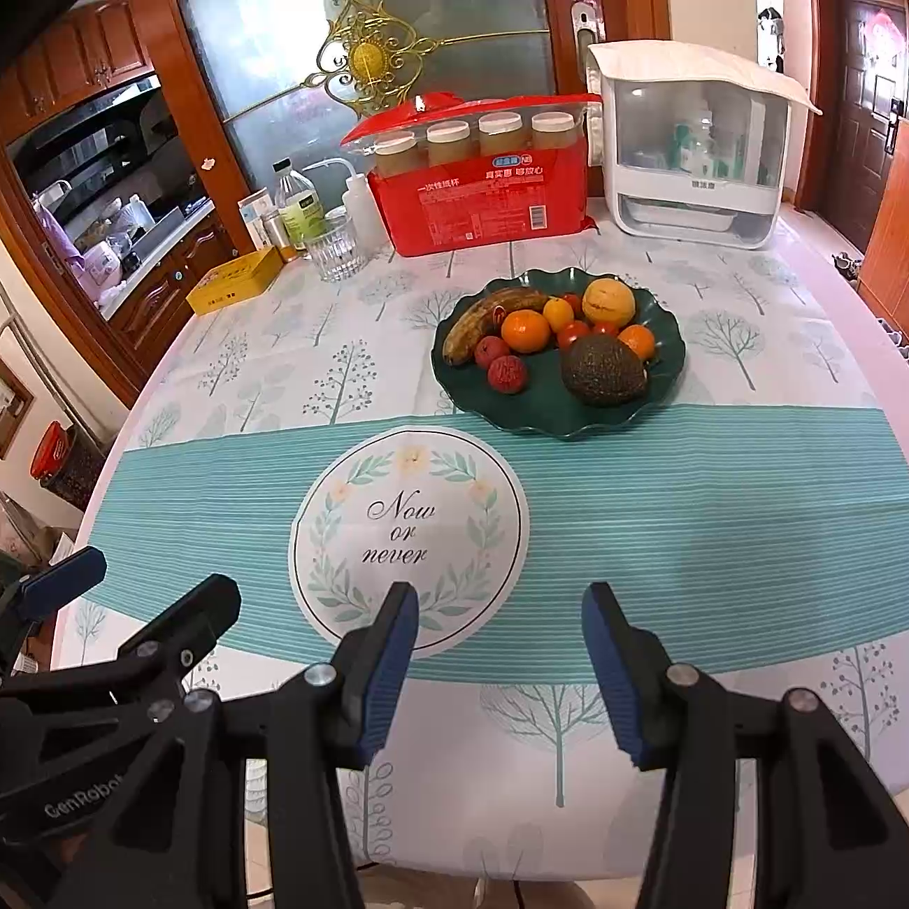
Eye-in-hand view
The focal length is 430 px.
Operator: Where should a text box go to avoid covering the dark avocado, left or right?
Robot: left
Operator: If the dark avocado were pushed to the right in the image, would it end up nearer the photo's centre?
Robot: no
